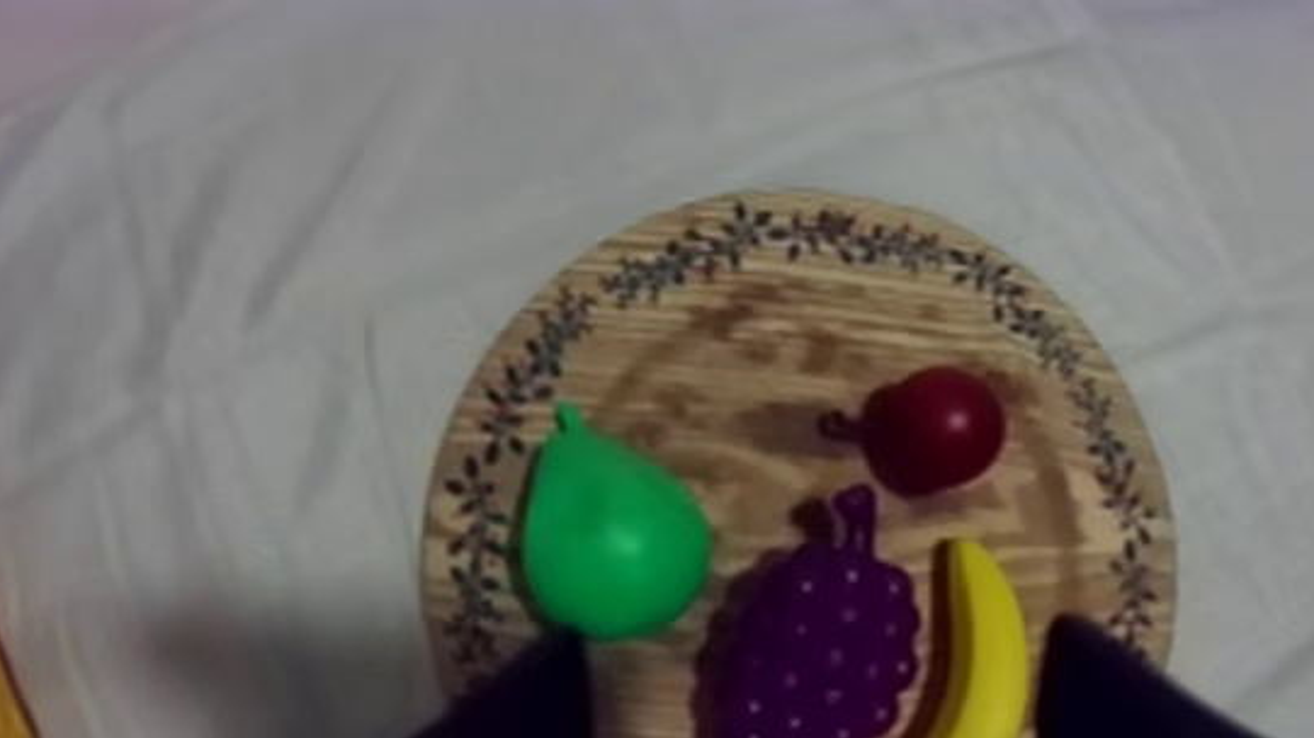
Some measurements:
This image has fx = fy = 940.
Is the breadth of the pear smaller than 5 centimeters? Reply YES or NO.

NO.

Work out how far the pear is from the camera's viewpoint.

Roughly 32 centimeters.

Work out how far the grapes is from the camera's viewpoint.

Roughly 33 centimeters.

